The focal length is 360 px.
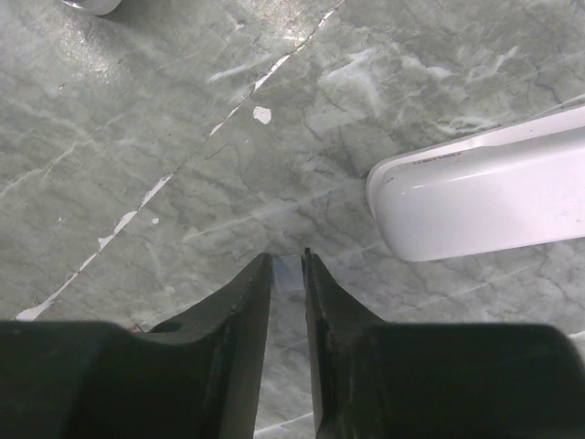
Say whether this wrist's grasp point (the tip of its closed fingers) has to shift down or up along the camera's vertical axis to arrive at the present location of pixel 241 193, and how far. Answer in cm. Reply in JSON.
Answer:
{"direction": "up", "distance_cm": 2.8}

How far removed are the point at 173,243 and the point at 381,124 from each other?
0.10 metres

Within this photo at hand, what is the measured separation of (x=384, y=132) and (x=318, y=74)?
0.03 meters

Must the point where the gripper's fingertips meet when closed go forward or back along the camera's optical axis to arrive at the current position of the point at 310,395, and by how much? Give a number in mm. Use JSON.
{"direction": "forward", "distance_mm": 24}

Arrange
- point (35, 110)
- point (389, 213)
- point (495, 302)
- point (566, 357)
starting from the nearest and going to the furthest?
point (566, 357), point (389, 213), point (35, 110), point (495, 302)

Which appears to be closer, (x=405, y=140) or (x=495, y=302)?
(x=405, y=140)

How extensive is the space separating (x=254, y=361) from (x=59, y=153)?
108 mm

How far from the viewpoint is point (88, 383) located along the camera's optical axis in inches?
1.29

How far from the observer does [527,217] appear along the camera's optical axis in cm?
9.9

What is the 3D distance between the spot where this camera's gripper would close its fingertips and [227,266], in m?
0.03

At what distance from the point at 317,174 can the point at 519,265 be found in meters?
0.10

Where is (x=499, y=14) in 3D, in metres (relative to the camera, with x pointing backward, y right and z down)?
(-0.123, 0.069, -0.070)

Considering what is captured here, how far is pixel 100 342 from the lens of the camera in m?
0.03

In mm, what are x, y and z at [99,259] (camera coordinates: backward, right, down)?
(-151, -85, 18)

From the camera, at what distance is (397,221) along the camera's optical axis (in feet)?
0.35

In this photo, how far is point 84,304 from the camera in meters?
0.16

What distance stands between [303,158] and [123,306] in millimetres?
103

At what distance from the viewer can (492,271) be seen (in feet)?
0.50

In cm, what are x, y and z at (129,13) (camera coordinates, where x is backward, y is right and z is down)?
(-12.3, -5.9, -7.1)

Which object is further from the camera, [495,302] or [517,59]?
[495,302]

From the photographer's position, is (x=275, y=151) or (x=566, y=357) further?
(x=275, y=151)

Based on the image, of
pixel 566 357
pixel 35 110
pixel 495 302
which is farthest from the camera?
pixel 495 302

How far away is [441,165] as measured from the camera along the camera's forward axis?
10.5 cm

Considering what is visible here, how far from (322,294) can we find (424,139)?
0.07 meters

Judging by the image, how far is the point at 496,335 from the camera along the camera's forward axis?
1.30 inches

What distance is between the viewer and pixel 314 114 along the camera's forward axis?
5.25 inches

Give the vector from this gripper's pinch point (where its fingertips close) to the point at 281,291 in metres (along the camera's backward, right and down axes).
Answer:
(-0.007, -0.002, 0.013)
